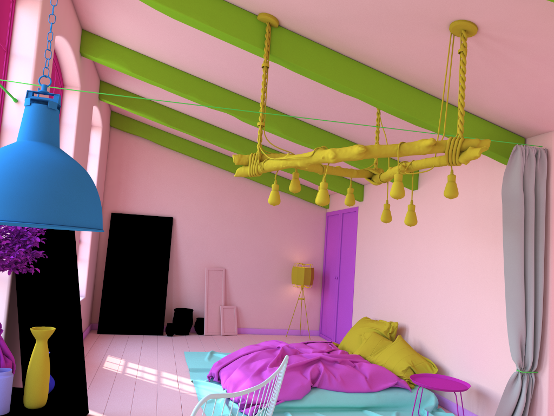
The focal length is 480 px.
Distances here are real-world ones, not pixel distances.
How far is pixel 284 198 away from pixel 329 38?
19.7 ft

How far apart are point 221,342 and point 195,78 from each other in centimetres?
474

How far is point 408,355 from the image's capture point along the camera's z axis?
228 inches

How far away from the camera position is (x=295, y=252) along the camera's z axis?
9.95 meters

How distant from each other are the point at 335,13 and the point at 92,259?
6.42 metres

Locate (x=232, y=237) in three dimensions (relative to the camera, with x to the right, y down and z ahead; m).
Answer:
(-0.90, 0.48, 9.66)

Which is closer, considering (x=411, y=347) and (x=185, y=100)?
(x=411, y=347)

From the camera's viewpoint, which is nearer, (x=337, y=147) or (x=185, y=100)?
(x=337, y=147)

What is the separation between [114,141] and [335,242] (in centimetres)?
472

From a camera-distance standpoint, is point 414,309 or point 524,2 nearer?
point 524,2

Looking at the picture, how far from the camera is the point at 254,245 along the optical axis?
9757 mm

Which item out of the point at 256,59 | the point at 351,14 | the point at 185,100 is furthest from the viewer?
the point at 185,100

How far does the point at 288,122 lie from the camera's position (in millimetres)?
6208

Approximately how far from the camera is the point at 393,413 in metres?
5.24

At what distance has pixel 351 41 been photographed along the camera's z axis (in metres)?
4.01

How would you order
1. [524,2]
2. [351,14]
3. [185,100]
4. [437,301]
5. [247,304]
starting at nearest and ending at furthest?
[524,2], [351,14], [437,301], [185,100], [247,304]

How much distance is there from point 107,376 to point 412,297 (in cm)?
406

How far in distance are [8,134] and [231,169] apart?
19.4 ft

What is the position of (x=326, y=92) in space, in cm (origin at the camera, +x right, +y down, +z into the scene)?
(53, -130, 517)

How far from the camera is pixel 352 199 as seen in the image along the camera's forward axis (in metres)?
4.47

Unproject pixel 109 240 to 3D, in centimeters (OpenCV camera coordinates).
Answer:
(-313, 50, 895)

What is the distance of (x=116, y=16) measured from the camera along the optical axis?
16.5 ft

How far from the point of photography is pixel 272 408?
2045 millimetres
